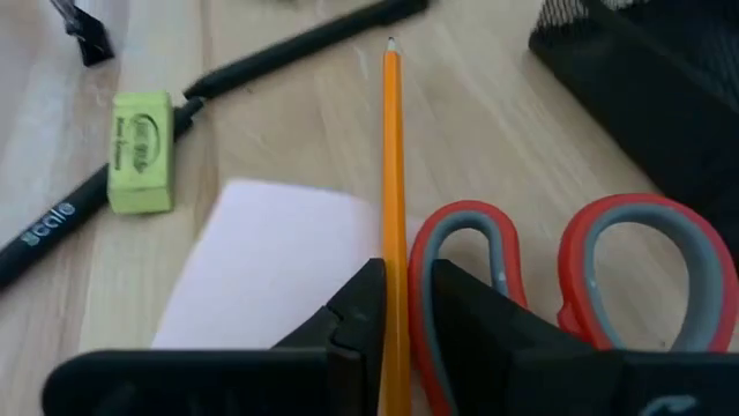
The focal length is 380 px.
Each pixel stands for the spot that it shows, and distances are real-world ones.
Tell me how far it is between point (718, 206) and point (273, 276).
about 14.1 centimetres

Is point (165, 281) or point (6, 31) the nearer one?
point (165, 281)

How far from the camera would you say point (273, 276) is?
about 11.8 centimetres

